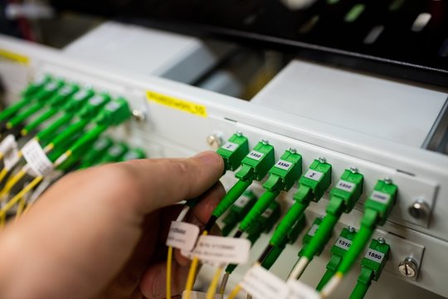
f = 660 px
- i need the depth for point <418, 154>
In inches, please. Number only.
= 11.3
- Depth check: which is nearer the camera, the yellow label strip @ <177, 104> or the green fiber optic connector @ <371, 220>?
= green fiber optic connector
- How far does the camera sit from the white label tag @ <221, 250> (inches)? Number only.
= 11.4
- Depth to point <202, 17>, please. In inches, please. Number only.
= 16.8
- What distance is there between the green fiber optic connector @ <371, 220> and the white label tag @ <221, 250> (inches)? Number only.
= 2.6
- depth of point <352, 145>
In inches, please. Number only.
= 11.7
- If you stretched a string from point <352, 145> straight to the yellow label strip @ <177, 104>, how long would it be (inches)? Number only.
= 4.1
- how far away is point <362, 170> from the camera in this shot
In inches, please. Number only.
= 11.9
